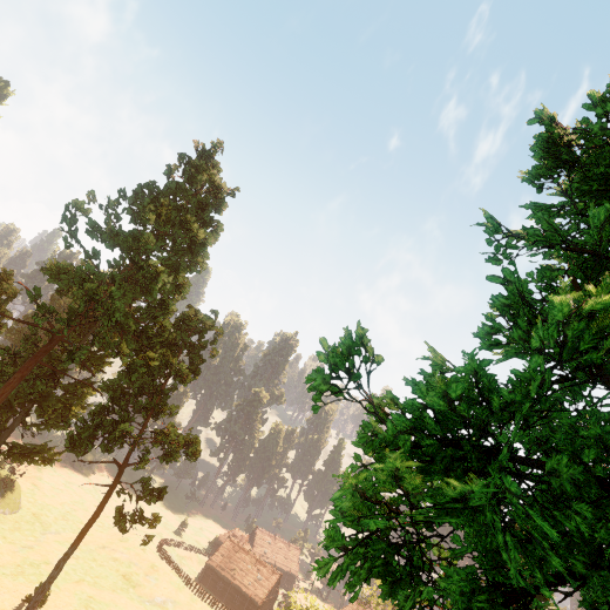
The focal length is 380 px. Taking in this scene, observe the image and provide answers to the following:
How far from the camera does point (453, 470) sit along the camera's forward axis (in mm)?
2957

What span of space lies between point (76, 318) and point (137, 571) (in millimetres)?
43908

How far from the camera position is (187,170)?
35161 mm

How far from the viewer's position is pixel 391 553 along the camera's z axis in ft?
15.7

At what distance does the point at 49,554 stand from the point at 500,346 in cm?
6229

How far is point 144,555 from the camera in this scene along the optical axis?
191 feet

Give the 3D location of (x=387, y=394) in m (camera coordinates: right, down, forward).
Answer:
(1.05, 1.16, 4.83)

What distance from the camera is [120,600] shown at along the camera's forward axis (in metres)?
45.8

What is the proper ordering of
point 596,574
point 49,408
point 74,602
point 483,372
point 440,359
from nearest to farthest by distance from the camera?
point 483,372 → point 596,574 → point 440,359 → point 49,408 → point 74,602

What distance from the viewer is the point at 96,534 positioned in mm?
59614

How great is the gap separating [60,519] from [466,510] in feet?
247

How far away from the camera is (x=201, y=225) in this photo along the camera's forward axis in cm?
3856

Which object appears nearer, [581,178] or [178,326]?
[581,178]

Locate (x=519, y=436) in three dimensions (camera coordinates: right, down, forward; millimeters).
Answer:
(1509, 935, 2671)

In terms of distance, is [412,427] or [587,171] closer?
[412,427]

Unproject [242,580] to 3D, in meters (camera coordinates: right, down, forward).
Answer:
(-11.26, 48.92, 66.01)

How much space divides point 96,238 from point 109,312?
23.8ft

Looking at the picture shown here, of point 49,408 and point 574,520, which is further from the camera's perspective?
point 49,408

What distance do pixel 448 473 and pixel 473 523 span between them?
43.3 inches

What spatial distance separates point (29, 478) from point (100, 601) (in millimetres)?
33778

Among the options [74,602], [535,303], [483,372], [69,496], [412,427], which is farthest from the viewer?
[69,496]

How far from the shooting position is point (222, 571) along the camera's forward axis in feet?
219

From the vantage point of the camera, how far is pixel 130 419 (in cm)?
3157
